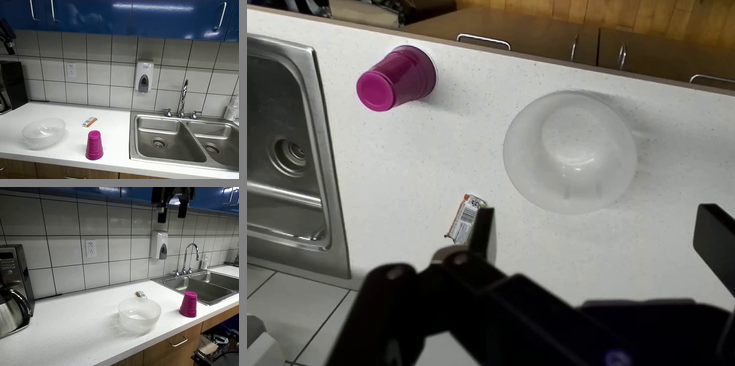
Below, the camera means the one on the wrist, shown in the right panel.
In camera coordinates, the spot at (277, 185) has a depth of 40.7 inches.
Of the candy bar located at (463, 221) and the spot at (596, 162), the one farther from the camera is the candy bar located at (463, 221).
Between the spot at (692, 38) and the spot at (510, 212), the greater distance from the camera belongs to the spot at (692, 38).
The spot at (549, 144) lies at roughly 24.9 inches from the camera.
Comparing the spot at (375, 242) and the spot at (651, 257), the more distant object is the spot at (375, 242).
